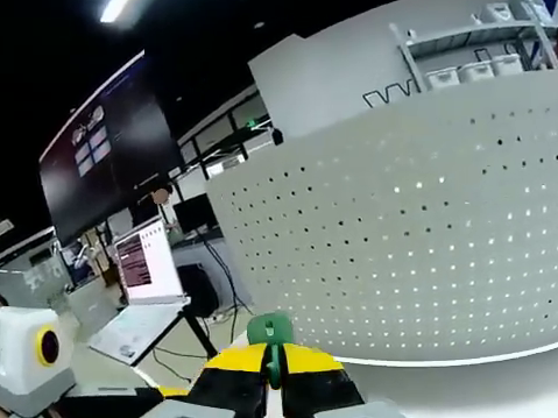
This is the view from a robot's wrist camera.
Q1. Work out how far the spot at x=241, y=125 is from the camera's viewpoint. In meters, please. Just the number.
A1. 3.971

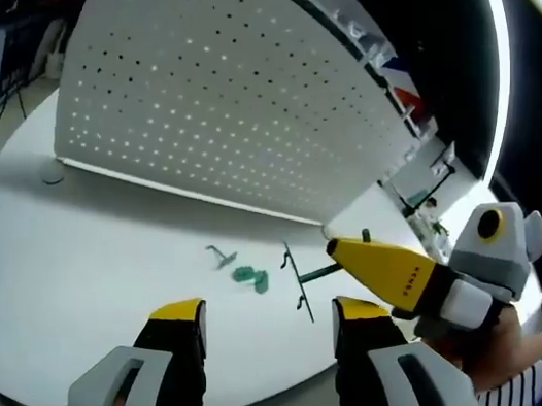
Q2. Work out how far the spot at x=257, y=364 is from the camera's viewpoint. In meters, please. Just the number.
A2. 0.260

